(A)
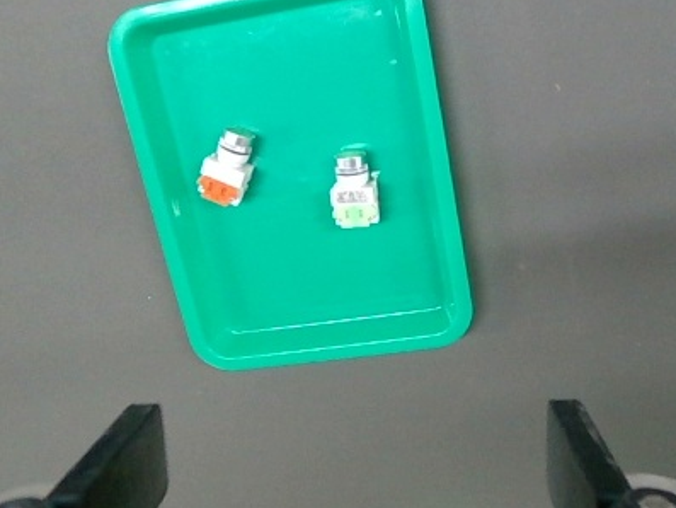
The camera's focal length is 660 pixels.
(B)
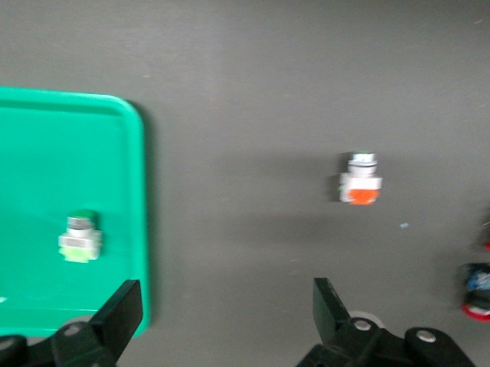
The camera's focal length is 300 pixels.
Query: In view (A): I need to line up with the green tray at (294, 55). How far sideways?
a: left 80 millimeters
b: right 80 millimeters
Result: a
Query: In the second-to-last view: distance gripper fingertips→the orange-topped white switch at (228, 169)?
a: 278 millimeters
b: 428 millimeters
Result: b
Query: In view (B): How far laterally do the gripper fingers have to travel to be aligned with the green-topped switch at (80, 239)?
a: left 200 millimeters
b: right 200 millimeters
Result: a
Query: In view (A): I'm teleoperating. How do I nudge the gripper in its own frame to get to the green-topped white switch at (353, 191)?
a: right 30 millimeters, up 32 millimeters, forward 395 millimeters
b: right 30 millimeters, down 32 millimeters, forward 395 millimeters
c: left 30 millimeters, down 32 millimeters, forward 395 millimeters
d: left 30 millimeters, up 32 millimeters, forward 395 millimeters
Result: d
